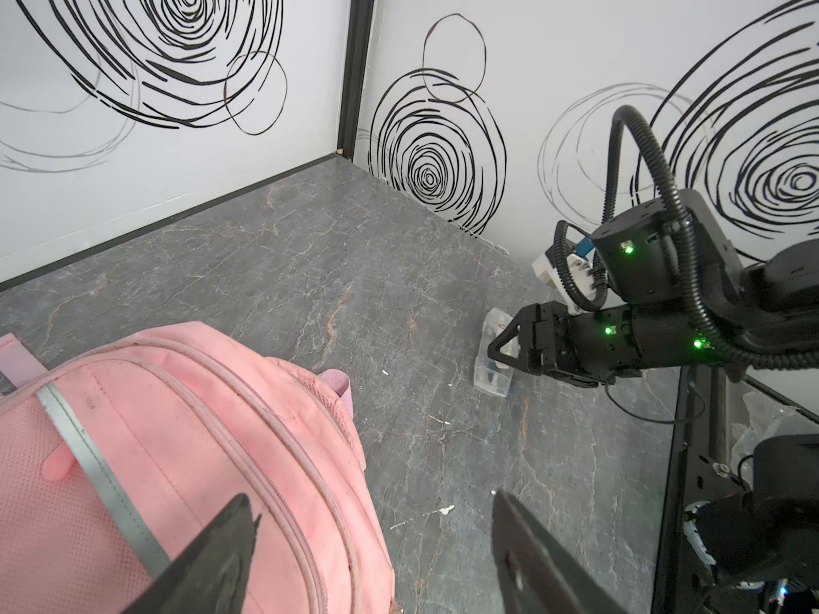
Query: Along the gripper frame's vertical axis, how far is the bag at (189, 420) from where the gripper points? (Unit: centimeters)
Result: 6.3 centimetres down
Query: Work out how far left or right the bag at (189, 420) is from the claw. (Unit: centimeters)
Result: 11.3 centimetres left
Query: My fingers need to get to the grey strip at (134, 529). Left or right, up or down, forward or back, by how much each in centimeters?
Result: 12.2 centimetres left / 8.3 centimetres down / 5.0 centimetres forward
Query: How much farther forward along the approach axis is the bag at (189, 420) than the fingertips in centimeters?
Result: 10.1 centimetres
